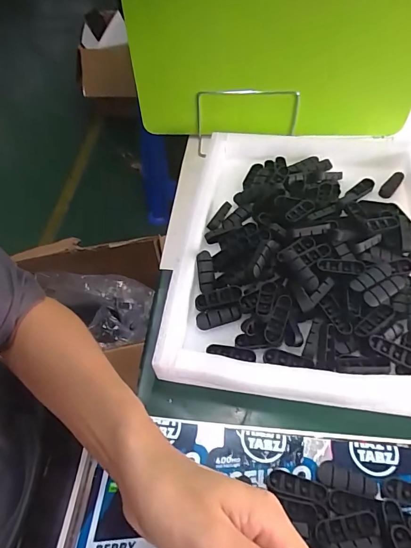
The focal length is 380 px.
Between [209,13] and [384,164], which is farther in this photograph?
[384,164]

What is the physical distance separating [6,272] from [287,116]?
0.460m

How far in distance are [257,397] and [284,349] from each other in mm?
55

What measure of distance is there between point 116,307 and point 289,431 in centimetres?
88.9

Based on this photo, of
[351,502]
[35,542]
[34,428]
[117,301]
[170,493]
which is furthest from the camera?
[117,301]

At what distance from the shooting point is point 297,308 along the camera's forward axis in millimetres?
370

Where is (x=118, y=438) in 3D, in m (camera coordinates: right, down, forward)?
(-0.058, 0.110, 0.252)

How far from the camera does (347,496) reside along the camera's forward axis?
30.8 centimetres

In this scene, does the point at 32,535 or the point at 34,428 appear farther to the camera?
the point at 34,428

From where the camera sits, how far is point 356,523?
0.288 metres

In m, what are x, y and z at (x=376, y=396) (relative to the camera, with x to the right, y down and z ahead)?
(0.153, 0.109, 0.337)

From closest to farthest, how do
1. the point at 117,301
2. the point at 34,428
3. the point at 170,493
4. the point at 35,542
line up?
the point at 170,493
the point at 35,542
the point at 34,428
the point at 117,301

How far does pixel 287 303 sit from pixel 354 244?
109mm

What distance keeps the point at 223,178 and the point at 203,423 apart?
318 mm

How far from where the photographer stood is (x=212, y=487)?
21.5 cm

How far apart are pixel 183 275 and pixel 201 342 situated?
75mm

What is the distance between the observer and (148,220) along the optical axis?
159.5 cm

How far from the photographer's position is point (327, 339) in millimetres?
364

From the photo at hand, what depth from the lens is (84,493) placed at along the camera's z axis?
320mm

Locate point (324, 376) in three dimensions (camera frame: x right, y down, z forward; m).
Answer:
(0.106, 0.091, 0.336)

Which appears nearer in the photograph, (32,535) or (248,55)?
(32,535)

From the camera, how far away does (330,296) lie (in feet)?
1.253

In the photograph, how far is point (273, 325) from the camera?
369mm
